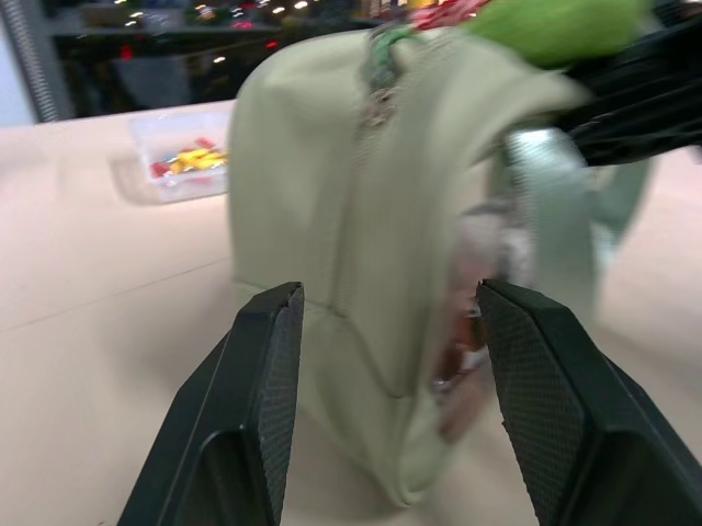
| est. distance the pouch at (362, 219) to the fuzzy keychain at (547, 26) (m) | 0.075 |
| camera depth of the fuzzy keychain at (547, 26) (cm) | 11.9 |
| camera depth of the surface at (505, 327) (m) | 0.088 |
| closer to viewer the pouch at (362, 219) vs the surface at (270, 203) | pouch at (362, 219) |
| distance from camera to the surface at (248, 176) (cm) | 14.4 |
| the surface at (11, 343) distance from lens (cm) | 22.5 |
